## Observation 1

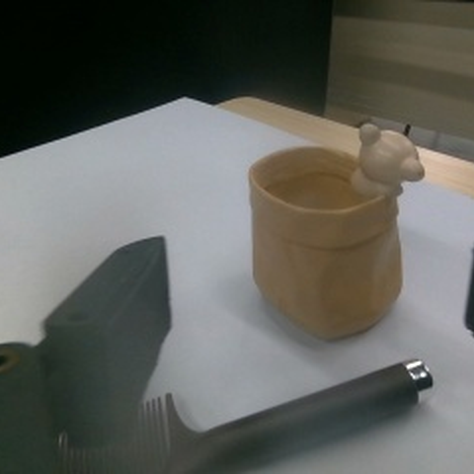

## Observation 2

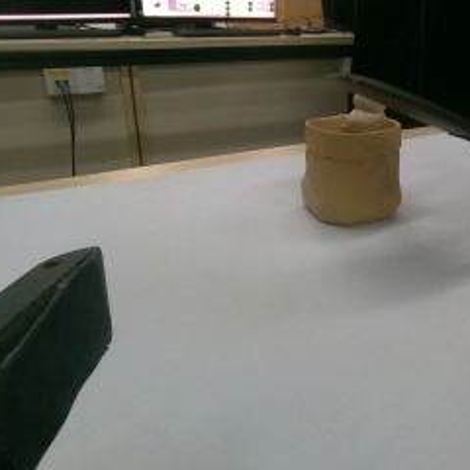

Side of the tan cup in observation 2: right.
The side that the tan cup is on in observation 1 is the right.
